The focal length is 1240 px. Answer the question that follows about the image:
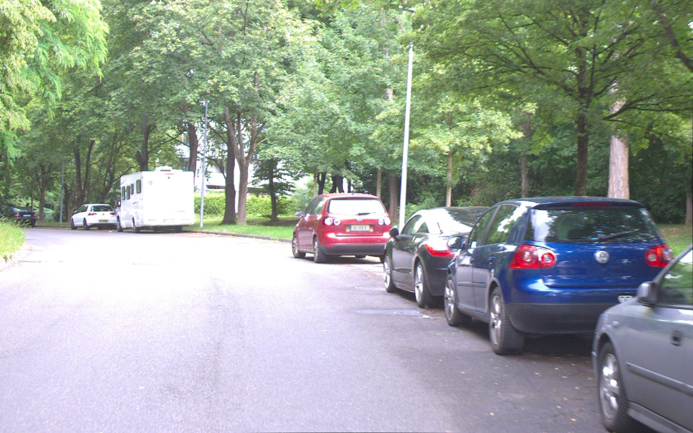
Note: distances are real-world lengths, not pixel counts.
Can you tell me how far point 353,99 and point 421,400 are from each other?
29.5 m

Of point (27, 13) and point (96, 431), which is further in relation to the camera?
point (27, 13)

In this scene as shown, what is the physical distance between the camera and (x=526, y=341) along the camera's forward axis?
11425 mm

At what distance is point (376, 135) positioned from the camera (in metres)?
39.0

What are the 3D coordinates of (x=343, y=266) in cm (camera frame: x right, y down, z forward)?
(-1, 116, 2637)

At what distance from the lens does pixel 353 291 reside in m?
19.5

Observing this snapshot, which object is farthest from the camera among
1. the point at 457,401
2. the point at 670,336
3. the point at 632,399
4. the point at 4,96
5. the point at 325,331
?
the point at 4,96

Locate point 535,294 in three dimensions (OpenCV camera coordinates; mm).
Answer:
(1714, 732, 11110)

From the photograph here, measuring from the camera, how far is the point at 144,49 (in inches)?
2156

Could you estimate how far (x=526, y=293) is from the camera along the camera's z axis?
1126 cm

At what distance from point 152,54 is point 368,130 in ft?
53.0

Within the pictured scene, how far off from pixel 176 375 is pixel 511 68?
13.4 metres

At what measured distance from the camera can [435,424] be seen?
8328 mm

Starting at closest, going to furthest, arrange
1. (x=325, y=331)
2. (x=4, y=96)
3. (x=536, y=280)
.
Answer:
(x=536, y=280) → (x=325, y=331) → (x=4, y=96)

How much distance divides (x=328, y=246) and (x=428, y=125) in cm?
653

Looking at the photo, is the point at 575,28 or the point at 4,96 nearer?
the point at 575,28

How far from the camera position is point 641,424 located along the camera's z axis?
24.1ft

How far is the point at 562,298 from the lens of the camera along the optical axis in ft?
36.4

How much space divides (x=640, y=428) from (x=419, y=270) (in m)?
9.80

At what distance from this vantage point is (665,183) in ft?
129

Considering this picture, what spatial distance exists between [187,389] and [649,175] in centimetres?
3303

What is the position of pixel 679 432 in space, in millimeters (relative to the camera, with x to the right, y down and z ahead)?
(1835, 1197, 6767)

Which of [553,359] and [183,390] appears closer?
[183,390]
